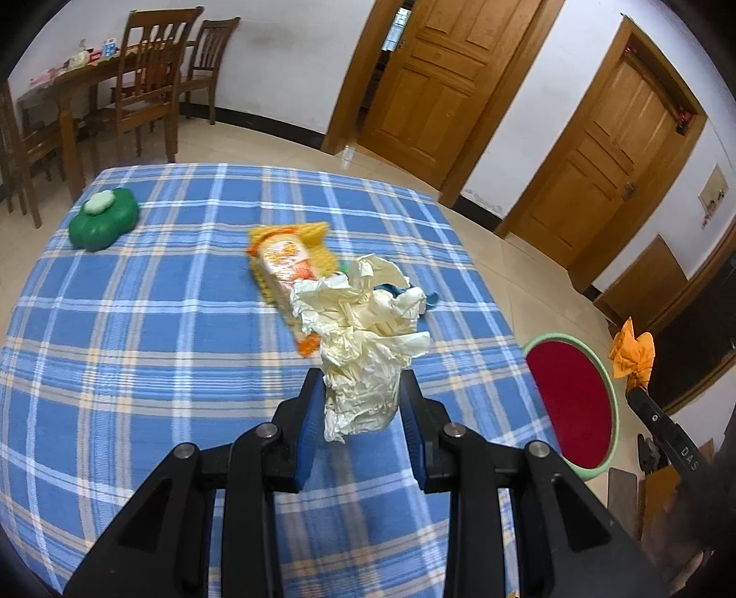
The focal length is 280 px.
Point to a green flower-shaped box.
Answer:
(104, 221)

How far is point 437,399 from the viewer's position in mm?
217

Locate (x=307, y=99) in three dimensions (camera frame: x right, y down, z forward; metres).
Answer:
(-0.377, -1.363, 1.493)

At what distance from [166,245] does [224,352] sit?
135 mm

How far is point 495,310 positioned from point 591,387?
0.943 ft

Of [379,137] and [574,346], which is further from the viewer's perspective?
[379,137]

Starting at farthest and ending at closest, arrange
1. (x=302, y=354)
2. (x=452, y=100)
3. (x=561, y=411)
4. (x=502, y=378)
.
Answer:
(x=452, y=100), (x=561, y=411), (x=502, y=378), (x=302, y=354)

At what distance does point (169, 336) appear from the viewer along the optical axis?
0.579ft

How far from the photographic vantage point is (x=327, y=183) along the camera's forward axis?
1.233 ft

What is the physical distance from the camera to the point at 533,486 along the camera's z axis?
0.166ft

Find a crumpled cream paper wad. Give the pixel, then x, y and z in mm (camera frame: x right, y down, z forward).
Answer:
(364,341), at (0, 15, 115)

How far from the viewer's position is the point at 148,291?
190 millimetres

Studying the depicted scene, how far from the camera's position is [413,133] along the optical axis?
1755mm

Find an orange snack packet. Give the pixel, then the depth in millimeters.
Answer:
(285, 258), 213 millimeters

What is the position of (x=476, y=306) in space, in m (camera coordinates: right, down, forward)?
(0.129, 0.002, 0.309)

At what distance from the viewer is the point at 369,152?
6.482ft

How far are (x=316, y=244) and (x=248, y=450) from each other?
0.221m

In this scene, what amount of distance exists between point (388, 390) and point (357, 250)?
0.692ft

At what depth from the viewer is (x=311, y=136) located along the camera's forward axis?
1.690 meters

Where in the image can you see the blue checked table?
(138,350)

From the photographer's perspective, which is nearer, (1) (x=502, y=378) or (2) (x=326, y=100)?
(1) (x=502, y=378)
